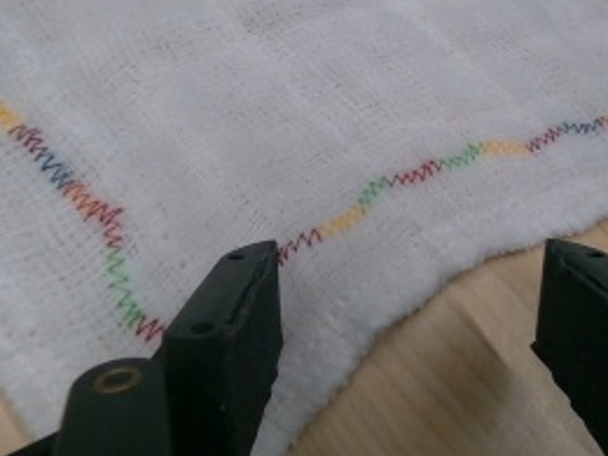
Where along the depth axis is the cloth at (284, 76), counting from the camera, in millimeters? 139
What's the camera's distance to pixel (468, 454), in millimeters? 102
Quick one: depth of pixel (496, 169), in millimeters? 131
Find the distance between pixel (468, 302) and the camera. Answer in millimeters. 115
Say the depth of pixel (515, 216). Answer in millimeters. 126
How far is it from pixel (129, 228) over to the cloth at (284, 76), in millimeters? 56
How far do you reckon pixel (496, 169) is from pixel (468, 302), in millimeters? 39
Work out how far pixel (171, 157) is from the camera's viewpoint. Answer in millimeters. 126
